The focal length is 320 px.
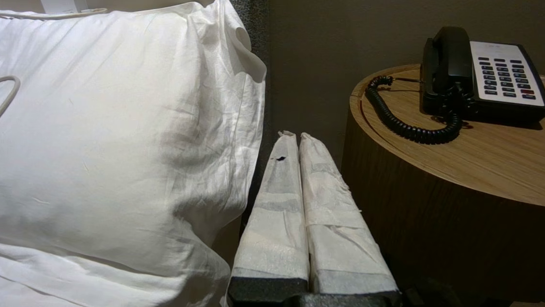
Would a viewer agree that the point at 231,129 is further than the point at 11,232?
Yes

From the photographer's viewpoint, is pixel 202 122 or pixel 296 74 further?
pixel 296 74

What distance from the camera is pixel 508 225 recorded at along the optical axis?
32.3 centimetres

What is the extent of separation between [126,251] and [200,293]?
0.292 ft

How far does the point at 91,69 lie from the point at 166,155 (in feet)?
0.501

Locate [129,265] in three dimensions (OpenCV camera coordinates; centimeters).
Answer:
(-12.3, 9.6, 26.6)

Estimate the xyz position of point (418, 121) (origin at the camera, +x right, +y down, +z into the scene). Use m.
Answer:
(0.209, -0.046, 0.450)

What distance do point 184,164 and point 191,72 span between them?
0.124m

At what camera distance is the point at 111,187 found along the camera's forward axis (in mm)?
272

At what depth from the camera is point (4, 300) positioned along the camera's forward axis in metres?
0.237

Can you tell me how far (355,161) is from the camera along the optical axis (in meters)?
0.459

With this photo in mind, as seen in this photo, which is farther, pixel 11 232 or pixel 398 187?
pixel 398 187

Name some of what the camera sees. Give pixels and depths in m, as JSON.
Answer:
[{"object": "handset", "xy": [447, 60], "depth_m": 0.458}]

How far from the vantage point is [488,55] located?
516 millimetres

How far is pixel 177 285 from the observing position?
273 millimetres

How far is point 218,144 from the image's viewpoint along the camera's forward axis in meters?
0.395

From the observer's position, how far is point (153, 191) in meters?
0.277

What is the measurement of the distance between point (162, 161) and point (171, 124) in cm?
4.8
